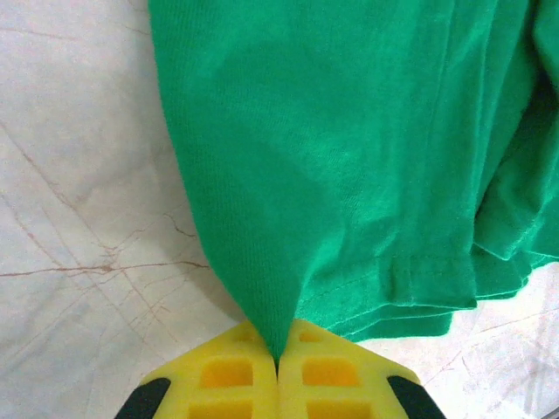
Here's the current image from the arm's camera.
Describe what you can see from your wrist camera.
Two yellow gripper fingers with rectangular openings are pinching the edge of a piece of green fabric. The fabric has stitched hems and a few folds toward the right. Beneath it is a pale, whitish surface with thin brownish crack-like lines.

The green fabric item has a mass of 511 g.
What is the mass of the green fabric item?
The green fabric item has a mass of 511 g.

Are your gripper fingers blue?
No, the gripper fingers are yellow.

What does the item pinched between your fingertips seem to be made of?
Soft knitted fabric

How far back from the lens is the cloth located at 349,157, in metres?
~0.105 metres.

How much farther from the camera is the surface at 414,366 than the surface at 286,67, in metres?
~0.066 metres.

